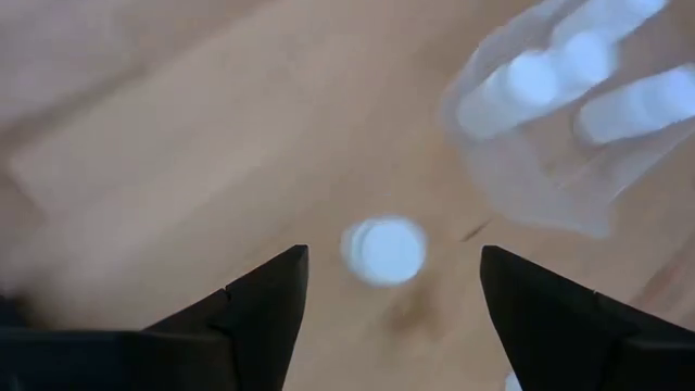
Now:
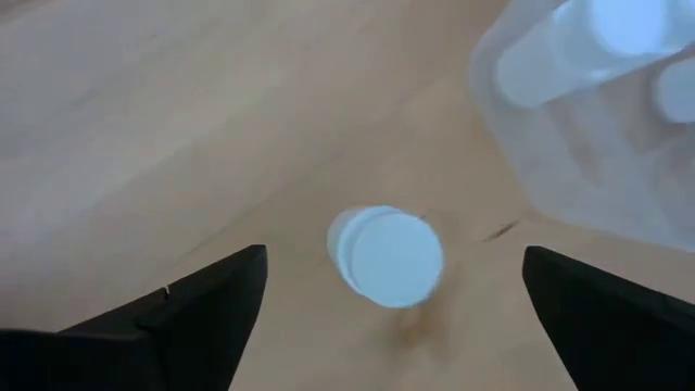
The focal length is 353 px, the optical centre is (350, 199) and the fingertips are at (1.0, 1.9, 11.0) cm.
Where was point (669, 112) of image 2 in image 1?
[593, 137]
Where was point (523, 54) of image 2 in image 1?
[472, 104]
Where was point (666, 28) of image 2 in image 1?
[560, 84]
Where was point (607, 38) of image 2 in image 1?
[523, 93]
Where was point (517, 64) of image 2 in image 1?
[469, 111]
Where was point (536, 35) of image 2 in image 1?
[479, 90]
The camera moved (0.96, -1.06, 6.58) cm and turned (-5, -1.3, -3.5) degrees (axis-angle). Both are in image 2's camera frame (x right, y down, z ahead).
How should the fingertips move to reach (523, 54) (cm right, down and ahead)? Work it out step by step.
Match in image 1: (472, 104)
Lens distortion: small
Corrected for the turn = (472, 104) rotated by (5, 1.3, 3.5) degrees = (491, 77)
Disparity in x = 491 - 523 = -32 px
Pixels from centre = 491 - 350 = 141 px
Depth = (focal length × move right - pixels from centre × move ahead) / disparity = (353 × 0.96 - 141 × 6.58) / (-32) = (338.88 - 927.78) / (-32) = -588.9 / (-32) = 18.4 cm
Right of the camera = (x - centre x) × depth / focal length = (523 - 350) × 18.4 / 353 = 9.0 cm
Down from the camera = (y - centre y) × depth / focal length = (54 - 199) × 18.4 / 353 = -7.6 cm
Offset = (right, down, depth) - fingertips = (9.0, -7.6, 18.4) - (1.0, 1.9, 11.0) = (8.0, -9.5, 7.4) cm
If I closed now, would that point be between the fingertips? no
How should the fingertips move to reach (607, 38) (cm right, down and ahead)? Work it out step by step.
Match in image 1: (523, 93)
Lens distortion: small
Corrected for the turn = (523, 93) rotated by (5, 1.3, 3.5) degrees = (546, 69)
Disparity in x = 546 - 607 = -61 px
Pixels from centre = 546 - 350 = 196 px
Depth = (focal length × move right - pixels from centre × move ahead) / disparity = (353 × 0.96 - 196 × 6.58) / (-61) = (338.88 - 1289.68) / (-61) = -950.8 / (-61) = 15.6 cm
Right of the camera ≈ 11.5 cm
Down from the camera ≈ -7.2 cm
Offset = (right, down, depth) - fingertips = (11.5, -7.2, 15.6) - (1.0, 1.9, 11.0) = (10.5, -9.1, 4.6) cm
If I closed now, would that point be between the fingertips? no
